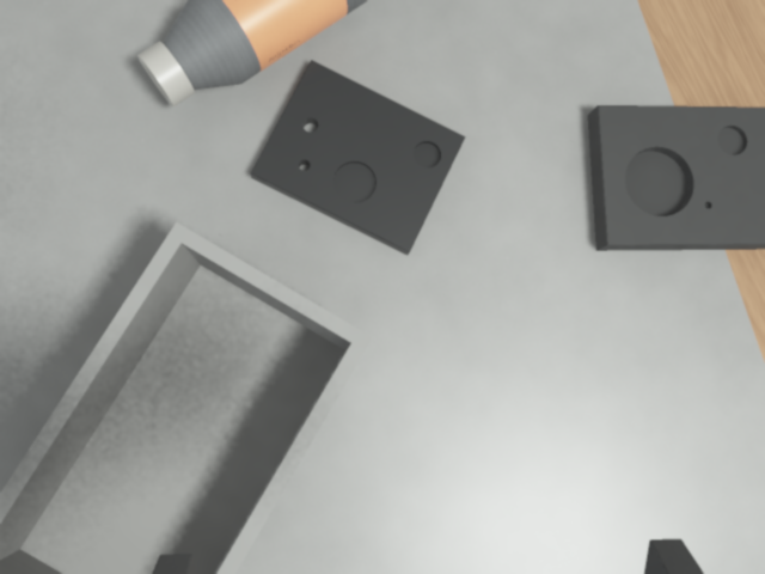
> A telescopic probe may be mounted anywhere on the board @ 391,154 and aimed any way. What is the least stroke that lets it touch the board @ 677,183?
7 centimetres
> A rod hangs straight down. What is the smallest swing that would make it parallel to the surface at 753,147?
89 degrees
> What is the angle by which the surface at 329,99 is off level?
0 degrees
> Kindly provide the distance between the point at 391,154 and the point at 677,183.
16 centimetres
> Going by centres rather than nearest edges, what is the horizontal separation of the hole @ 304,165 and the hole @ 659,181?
19 centimetres
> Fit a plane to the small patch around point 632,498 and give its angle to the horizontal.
0 degrees
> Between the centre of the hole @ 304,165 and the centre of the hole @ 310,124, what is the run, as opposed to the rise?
2 centimetres
